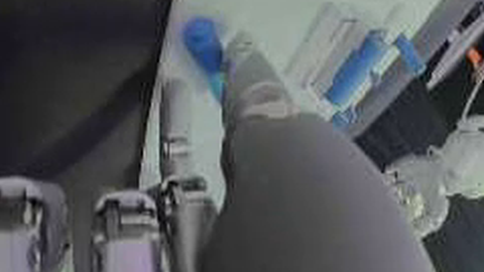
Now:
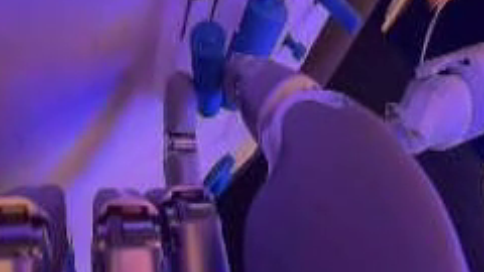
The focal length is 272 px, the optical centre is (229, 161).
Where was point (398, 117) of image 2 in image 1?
[438, 159]
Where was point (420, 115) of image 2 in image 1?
[456, 161]
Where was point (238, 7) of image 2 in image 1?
[361, 32]
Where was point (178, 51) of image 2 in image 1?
[322, 49]
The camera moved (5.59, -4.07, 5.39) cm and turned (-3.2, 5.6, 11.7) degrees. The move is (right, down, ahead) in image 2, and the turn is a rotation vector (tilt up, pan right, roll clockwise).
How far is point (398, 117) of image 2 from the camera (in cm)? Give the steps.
In image 1: (438, 159)
Lens distortion: too large to triangulate
Depth by eye ≈ 35.0 cm
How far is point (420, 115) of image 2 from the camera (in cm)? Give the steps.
In image 1: (456, 161)
Lens distortion: too large to triangulate
Depth by eye ≈ 32.1 cm
